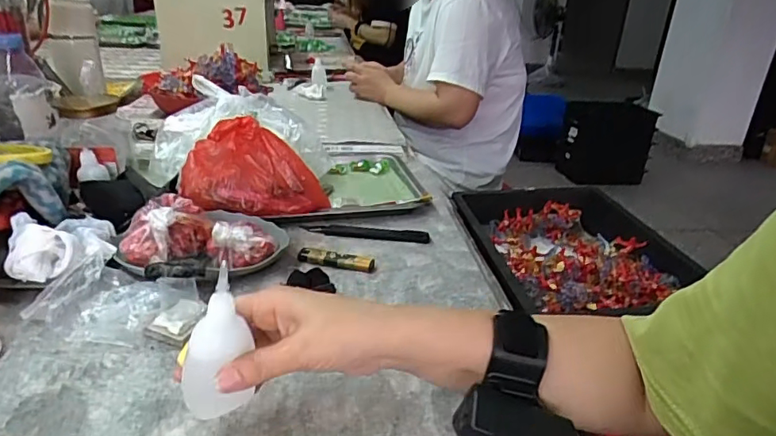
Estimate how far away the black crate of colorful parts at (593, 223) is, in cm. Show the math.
Endpoints: (451, 197), (705, 272)
Real size: about 46.7 cm
Size in pixels = sqrt((705 - 451)^2 + (272 - 197)^2) = 265 px
Focal length: about 530 px
Distance = focal length * real size / size in pixels = 530 * 46.7 / 265 = 93.4 cm
